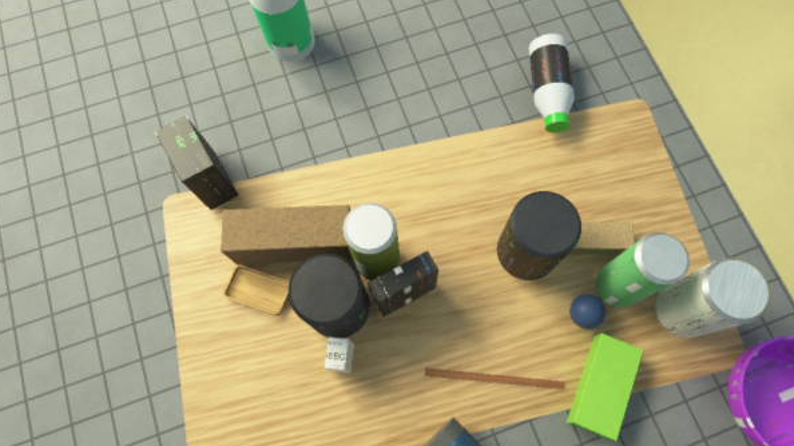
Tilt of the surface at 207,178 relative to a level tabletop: 90°
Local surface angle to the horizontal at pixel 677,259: 0°
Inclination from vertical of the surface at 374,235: 90°
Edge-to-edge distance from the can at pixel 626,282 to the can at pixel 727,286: 2 centimetres
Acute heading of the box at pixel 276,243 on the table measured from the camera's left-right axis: 2°
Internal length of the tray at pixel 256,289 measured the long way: 7 centimetres
